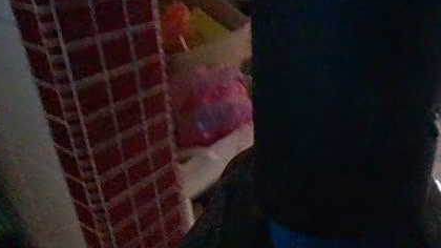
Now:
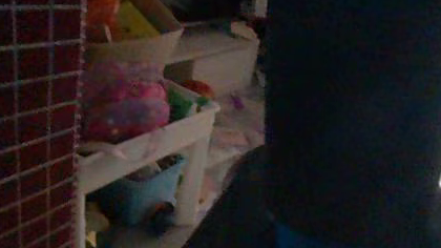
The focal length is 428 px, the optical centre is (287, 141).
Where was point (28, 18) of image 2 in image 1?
[112, 44]
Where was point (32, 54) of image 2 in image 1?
[120, 76]
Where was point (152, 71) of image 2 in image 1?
[230, 70]
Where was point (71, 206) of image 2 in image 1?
[180, 211]
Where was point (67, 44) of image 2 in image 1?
[149, 61]
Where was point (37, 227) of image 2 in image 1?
[154, 234]
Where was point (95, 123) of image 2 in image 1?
[187, 130]
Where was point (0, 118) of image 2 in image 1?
[105, 140]
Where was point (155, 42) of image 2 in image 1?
[227, 41]
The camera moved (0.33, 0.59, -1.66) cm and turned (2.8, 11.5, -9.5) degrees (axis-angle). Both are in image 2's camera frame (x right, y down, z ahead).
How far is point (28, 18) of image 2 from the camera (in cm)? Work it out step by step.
Match in image 1: (112, 44)
Lens distortion: small
Corrected for the turn = (112, 44) rotated by (-2.8, -11.5, 9.5) degrees = (24, 19)
Parallax in x = 24 − 28 = -4 px, too small to triangulate
Estimated depth ≈ 56.0 cm
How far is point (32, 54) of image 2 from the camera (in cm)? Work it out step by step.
Match in image 1: (120, 76)
Lens distortion: small
Corrected for the turn = (120, 76) rotated by (-2.8, -11.5, 9.5) degrees = (27, 55)
Parallax in x = 27 − 32 = -5 px, too small to triangulate
Estimated depth ≈ 58.4 cm
